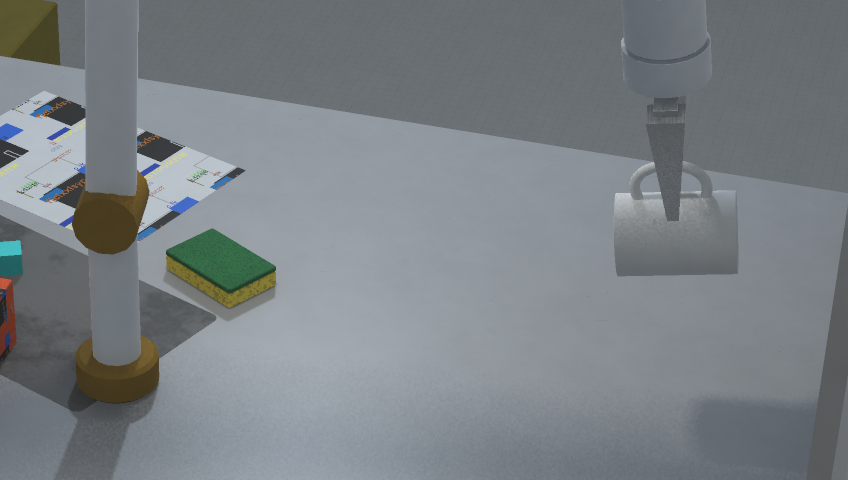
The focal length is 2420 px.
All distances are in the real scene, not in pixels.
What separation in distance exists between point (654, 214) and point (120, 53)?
49.9cm

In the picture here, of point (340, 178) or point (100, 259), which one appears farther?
point (340, 178)

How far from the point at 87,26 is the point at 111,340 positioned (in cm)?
32.9

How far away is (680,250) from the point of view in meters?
2.184

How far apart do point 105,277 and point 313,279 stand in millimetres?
314

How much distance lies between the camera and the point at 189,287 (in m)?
2.494

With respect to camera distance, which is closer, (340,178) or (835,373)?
(835,373)

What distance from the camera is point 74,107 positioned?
9.184 ft

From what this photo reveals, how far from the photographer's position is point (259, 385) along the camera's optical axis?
2.355 metres

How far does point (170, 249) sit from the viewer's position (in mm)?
2509

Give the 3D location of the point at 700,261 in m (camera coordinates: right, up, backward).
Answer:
(0.250, -0.019, -2.188)

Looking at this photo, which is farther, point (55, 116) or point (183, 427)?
point (55, 116)

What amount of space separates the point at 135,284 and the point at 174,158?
0.450m

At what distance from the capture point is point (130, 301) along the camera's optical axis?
228.3 centimetres

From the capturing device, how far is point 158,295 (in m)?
2.480

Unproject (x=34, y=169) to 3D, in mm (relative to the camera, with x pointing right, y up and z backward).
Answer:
(-431, 78, -2680)

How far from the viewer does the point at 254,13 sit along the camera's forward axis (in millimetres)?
5050
